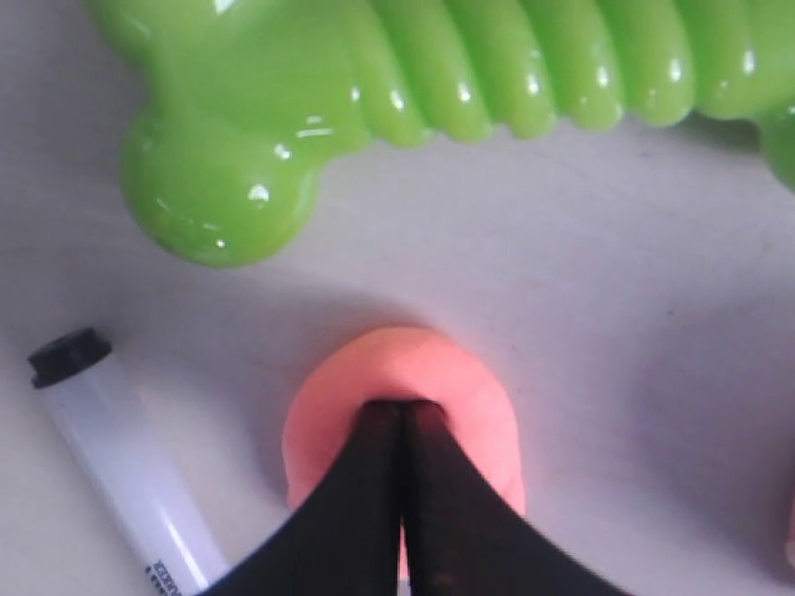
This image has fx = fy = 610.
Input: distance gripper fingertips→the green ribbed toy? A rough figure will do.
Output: 70 millimeters
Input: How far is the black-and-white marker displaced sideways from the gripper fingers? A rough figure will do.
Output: Left by 56 millimeters
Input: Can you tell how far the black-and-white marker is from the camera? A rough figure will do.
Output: 123 millimeters
